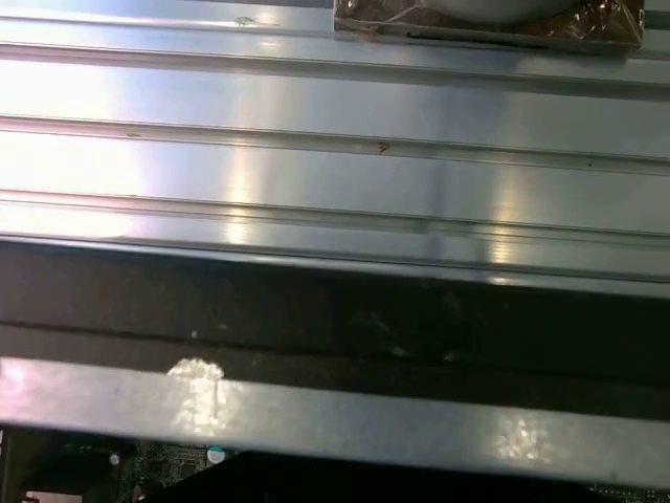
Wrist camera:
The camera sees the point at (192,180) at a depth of 222 millimeters.
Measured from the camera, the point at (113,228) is 221 millimeters away.
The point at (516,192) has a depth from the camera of 220 millimeters.
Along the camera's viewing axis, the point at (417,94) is 223 millimeters out.
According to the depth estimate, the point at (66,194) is 220 millimeters from the camera.
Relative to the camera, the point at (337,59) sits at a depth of 224 millimeters.
